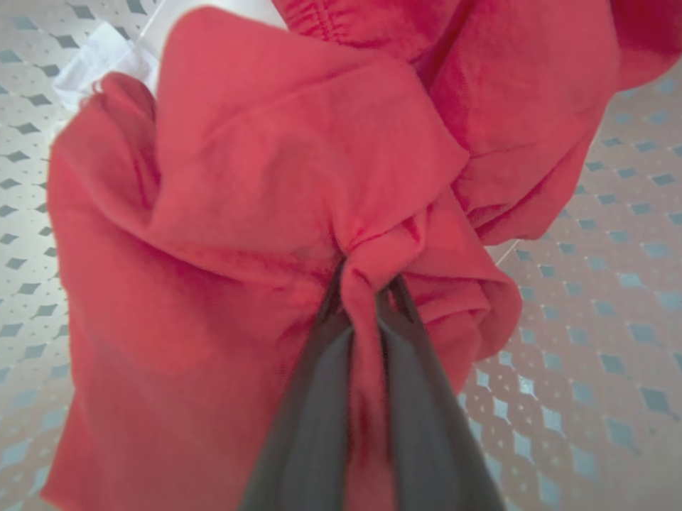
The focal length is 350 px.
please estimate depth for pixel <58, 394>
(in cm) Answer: Roughly 14.0 cm
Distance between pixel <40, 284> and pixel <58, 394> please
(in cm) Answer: Roughly 4.9 cm
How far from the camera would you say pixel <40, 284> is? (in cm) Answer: Roughly 15.8 cm
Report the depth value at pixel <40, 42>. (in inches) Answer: Roughly 5.0 in
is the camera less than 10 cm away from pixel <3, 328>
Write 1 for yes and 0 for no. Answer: 0
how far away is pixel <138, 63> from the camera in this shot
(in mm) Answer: Roughly 161 mm
